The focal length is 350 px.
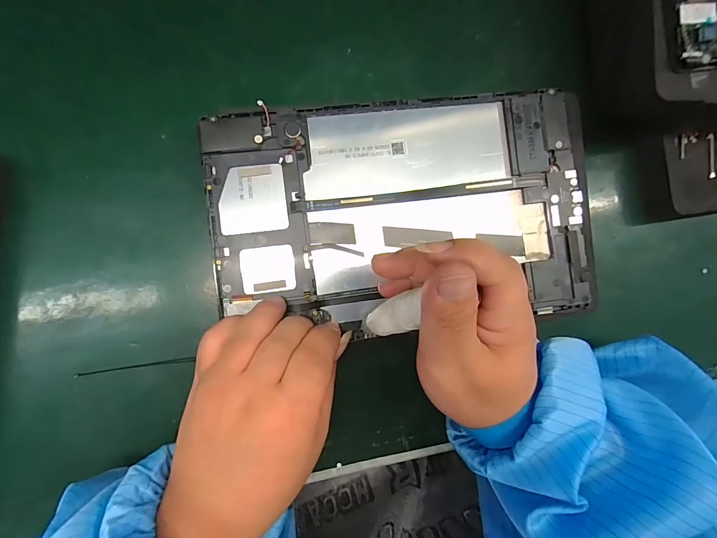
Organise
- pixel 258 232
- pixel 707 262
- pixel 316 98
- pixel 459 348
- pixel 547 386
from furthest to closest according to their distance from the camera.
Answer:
pixel 707 262 > pixel 316 98 > pixel 258 232 > pixel 547 386 > pixel 459 348

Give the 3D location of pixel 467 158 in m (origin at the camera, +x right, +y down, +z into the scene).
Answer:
(0.072, -0.073, 0.230)

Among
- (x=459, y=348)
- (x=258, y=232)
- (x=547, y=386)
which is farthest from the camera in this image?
(x=258, y=232)

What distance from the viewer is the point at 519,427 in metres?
0.17

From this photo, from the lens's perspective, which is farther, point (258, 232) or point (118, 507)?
point (258, 232)

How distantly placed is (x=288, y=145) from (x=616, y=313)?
0.890 feet

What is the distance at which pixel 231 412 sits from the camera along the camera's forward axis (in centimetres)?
16.3

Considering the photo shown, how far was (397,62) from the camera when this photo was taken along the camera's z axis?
25.2cm

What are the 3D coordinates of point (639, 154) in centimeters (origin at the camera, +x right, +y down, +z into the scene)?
(21.2, -8.6, 26.2)

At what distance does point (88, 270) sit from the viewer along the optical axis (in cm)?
22.9

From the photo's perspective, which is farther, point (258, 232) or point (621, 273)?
point (621, 273)

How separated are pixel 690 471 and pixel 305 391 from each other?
17.1 cm

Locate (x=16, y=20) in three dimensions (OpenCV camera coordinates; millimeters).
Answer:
(-225, -164, 228)

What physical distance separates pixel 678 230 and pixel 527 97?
168 millimetres

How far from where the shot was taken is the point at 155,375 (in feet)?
0.77

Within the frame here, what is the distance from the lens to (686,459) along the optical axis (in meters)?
0.15

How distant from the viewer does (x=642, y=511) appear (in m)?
0.15

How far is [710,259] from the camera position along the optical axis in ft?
0.90

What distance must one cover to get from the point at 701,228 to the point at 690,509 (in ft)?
0.74

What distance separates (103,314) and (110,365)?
3.4 centimetres

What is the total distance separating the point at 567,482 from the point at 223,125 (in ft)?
0.87

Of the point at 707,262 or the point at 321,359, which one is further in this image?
the point at 707,262

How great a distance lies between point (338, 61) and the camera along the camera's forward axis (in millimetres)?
249
